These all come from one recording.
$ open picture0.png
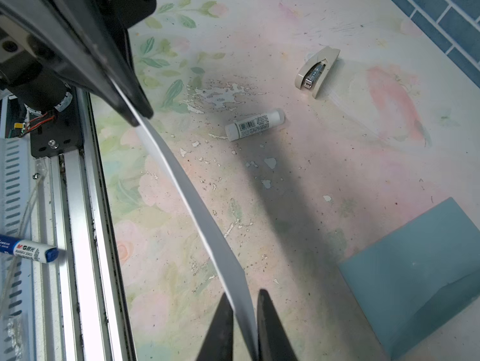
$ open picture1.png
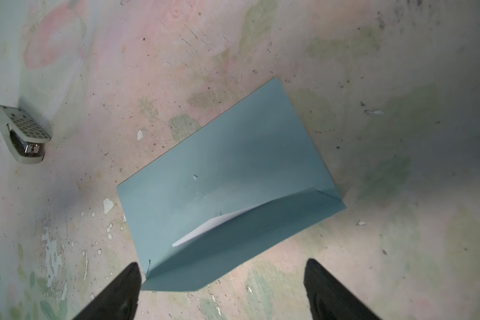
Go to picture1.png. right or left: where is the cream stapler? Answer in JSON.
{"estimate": "left"}
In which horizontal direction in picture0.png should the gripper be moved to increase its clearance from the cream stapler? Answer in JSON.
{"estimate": "left"}
